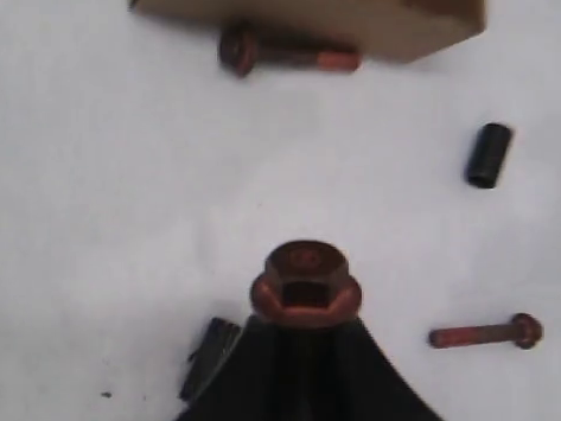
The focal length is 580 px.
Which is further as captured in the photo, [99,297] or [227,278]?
[227,278]

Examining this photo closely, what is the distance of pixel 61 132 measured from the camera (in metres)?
0.243

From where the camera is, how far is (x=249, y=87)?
290mm

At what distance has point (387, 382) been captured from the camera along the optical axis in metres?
0.088

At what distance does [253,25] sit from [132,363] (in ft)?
0.530

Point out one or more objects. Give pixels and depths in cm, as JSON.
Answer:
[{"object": "held bolt", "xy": [306, 285], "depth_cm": 9.5}]

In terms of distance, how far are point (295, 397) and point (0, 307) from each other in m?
0.164

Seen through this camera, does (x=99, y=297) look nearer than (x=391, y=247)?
Yes

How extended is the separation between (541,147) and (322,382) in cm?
35.8

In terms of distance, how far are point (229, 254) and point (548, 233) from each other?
0.243 metres

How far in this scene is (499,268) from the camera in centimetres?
37.3

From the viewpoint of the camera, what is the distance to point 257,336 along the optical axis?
104 mm

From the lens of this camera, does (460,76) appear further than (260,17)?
Yes

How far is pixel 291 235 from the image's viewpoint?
29.6 cm

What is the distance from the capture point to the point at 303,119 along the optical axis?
305 millimetres

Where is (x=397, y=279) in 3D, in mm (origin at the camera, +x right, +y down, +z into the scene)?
(66, 39, 329)

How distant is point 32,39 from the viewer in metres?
0.240

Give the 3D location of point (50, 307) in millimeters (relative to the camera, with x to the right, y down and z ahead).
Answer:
(-90, 38, 236)
